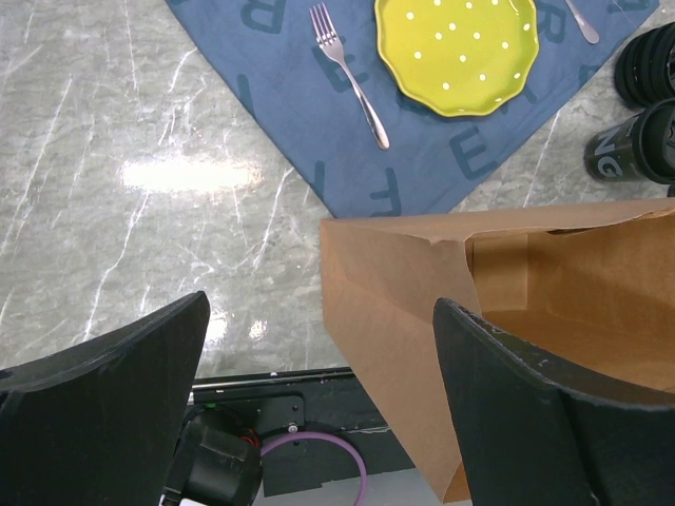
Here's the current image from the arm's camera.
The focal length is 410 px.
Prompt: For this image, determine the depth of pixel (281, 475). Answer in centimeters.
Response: I'd say 46.0 centimetres.

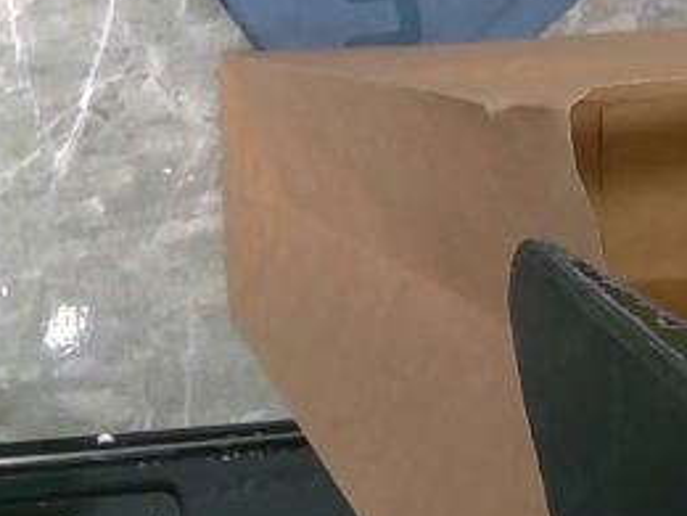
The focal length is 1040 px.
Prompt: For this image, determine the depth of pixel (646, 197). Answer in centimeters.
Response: I'd say 51.7 centimetres.

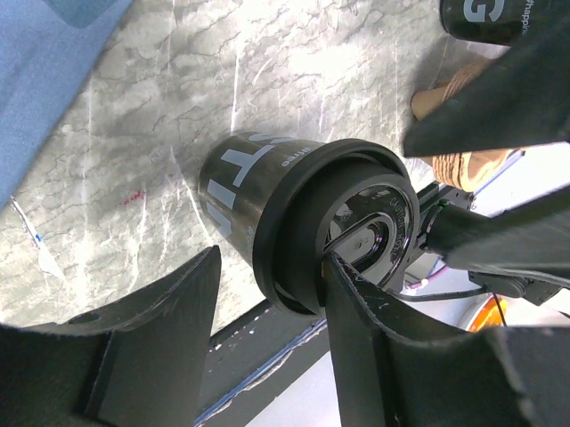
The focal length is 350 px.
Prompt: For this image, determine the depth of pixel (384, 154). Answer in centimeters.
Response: I'd say 15.4 centimetres.

